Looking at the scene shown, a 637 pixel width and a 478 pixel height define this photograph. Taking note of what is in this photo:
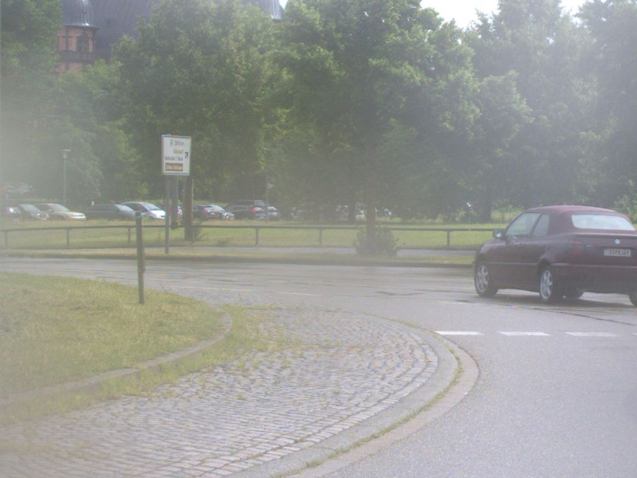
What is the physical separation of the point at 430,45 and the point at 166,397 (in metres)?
40.1

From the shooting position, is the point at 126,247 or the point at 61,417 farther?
the point at 126,247

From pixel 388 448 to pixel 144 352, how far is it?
12.3 feet

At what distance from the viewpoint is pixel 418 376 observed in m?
14.4

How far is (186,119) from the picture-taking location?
64.4 metres

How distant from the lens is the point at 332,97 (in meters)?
53.4

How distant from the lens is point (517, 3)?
5989 centimetres

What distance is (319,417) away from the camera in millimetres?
11737

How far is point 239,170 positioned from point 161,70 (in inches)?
178

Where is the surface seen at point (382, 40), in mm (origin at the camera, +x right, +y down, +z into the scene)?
(1764, -5444, 52707)

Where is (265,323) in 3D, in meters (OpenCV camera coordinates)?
(-0.52, 0.83, 18.97)

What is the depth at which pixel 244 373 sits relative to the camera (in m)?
14.2

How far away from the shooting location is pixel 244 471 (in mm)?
9528

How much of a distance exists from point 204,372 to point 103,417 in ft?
9.08

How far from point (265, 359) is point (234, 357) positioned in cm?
25

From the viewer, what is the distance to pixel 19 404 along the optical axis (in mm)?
11065

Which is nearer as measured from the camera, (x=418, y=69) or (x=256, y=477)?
(x=256, y=477)

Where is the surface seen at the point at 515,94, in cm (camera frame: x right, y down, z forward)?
(546, -399, 5305)

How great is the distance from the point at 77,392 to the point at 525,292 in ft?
58.6

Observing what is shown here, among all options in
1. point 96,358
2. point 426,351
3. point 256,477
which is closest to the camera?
point 256,477

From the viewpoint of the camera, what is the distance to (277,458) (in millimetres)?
9954

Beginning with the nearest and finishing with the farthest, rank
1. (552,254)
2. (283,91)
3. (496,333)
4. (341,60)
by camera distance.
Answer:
(496,333), (552,254), (341,60), (283,91)
